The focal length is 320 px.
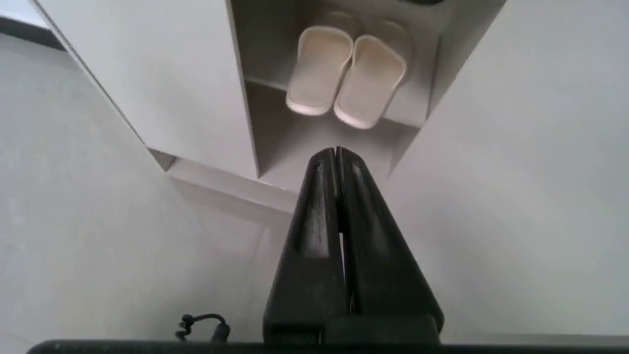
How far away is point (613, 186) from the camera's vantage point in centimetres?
30.8

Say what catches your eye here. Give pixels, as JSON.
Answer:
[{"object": "white slippers", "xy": [349, 64]}]
